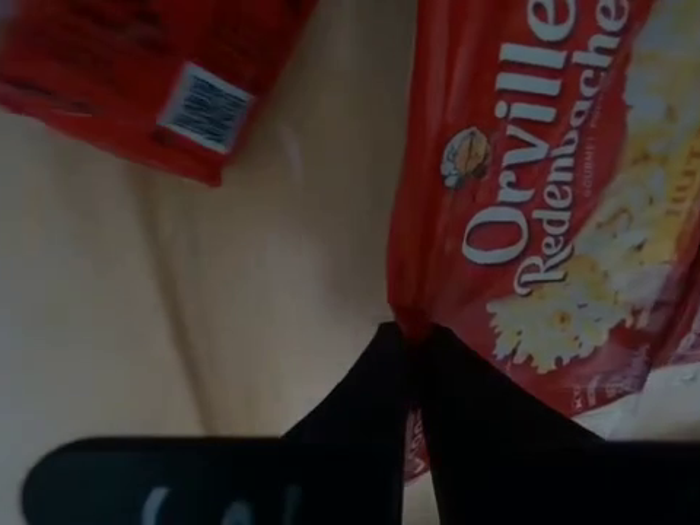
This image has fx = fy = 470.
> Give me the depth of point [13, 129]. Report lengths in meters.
0.088 meters
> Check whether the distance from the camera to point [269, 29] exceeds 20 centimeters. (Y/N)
N
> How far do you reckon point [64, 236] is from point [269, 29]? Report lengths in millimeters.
59 millimeters
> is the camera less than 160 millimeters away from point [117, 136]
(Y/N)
Y
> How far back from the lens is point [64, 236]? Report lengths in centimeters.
10.0 centimeters
